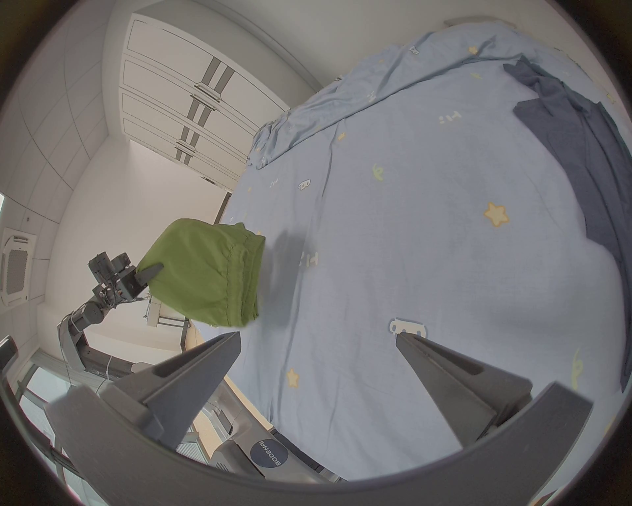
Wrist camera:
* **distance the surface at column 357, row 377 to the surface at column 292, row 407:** 0.158 meters.
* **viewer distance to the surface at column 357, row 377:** 0.209 meters.
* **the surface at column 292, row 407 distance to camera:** 0.252 meters.
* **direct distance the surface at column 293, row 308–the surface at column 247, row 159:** 1.128 meters.
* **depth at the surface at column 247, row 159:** 1.049 meters.
